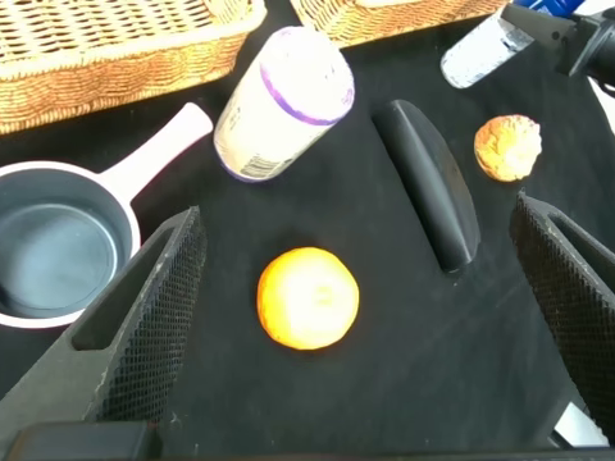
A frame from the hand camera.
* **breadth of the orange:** 3 in
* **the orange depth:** 11 in
